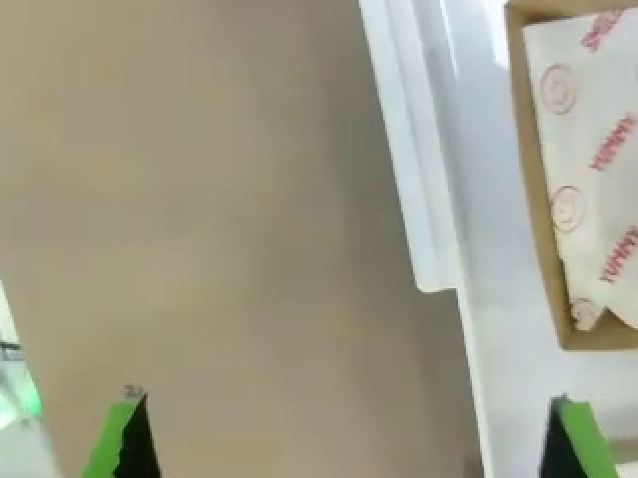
Question: Give me the range from the camera to point (162, 336). A rough figure will do. Say it as you would aloud.
Answer: fourteen inches

Question: Could you check which is nearer to the camera, point (561, 431) or point (133, 107)?
Answer: point (561, 431)

Question: What's the depth of point (200, 471) in this frame? A rough figure will do. Say it as you would aloud.
Answer: fifteen inches

Question: please estimate depth for point (117, 388)
A rough figure will do. Say it as you would aloud.
Answer: fifteen inches

Question: Report the point-to-point distance between point (162, 336) and point (200, 471). A rough figure will do. Say it as you would aloud.
Answer: three inches

Question: Q: distance between point (561, 431) and point (117, 388)? A rough figure will do. Say it as you would aloud.
Answer: twelve inches

Question: Does the gap between the lens and point (192, 336) exceed 24 inches?
Answer: nope

Question: What's the camera depth reading for point (38, 72)? A rough figure will do. Say it as you would aloud.
Answer: fourteen inches

